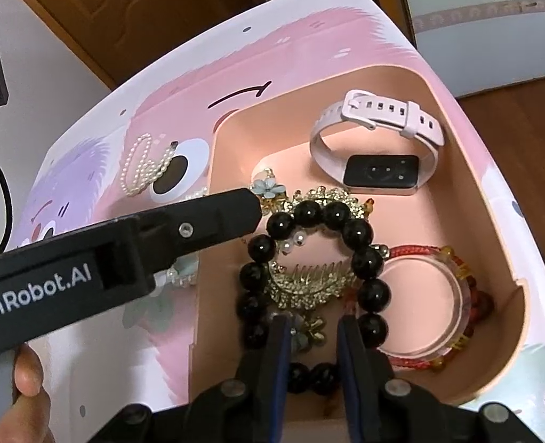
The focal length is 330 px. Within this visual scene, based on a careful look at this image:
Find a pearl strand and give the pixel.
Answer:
[141,164]

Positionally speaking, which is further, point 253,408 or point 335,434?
point 335,434

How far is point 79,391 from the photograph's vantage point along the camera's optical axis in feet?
0.71

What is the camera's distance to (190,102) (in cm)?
33.6

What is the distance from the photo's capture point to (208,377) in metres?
0.13

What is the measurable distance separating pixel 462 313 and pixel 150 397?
0.632ft

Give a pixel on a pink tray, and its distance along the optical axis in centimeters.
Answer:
[466, 174], 11.7 centimeters

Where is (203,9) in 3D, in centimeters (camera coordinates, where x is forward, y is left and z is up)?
(120.4, 32.9, 93.2)

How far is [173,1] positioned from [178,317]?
4.737ft

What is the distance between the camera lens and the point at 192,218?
11.2 cm

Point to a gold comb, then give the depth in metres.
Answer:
[311, 278], 0.164 metres

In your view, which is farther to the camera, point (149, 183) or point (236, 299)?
point (149, 183)

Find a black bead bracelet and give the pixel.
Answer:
[338, 214]

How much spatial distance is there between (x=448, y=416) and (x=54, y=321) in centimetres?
9.2

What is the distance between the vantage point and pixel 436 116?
5.51 inches

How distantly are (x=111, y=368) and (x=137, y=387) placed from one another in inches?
1.45

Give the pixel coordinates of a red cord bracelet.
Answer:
(413, 253)

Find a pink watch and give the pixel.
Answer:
(375,129)

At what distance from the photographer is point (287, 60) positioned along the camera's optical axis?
0.966 feet

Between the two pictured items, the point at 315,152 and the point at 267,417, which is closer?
the point at 267,417

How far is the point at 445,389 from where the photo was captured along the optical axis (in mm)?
103

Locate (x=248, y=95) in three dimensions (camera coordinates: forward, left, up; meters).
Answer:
(0.290, 0.025, 0.118)

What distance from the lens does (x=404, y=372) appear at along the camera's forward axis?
0.12m
